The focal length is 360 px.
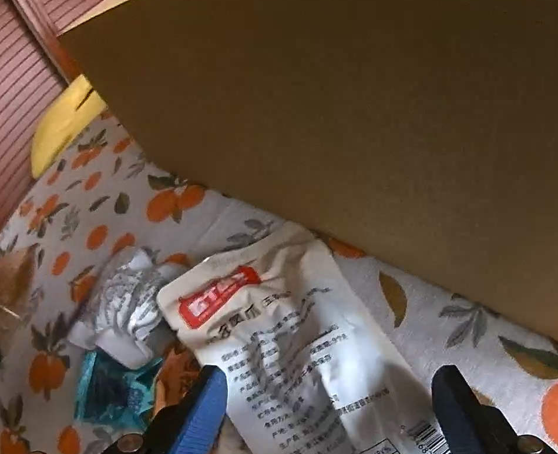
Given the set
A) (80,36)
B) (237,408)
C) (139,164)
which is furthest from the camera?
(139,164)

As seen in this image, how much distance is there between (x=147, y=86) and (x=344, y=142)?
0.310 feet

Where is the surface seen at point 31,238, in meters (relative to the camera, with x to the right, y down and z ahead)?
(-0.229, 0.001, 0.277)

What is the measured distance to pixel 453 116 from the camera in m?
0.063

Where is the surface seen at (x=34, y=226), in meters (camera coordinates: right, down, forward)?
(-0.233, -0.010, 0.287)

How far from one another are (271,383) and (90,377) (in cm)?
10.6

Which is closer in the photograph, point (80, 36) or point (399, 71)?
point (399, 71)

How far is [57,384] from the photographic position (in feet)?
0.560

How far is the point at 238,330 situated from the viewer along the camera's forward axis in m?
0.132

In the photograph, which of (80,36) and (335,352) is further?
(80,36)

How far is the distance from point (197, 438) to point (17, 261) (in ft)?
0.939

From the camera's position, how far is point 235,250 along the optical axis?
17.8 cm

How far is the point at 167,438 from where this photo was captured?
7.3 cm

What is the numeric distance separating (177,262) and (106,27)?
122 millimetres

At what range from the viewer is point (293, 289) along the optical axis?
141 mm

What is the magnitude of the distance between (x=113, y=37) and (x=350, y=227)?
0.400 ft

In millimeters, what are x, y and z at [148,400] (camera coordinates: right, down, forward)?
(-55, 67, 127)

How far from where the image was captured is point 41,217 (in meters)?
0.290

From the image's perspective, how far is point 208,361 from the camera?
125 millimetres

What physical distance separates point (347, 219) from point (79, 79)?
64.9 cm

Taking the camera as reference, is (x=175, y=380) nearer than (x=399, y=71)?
No

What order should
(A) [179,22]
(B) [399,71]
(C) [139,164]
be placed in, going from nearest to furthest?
(B) [399,71], (A) [179,22], (C) [139,164]

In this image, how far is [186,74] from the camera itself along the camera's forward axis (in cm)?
11.4
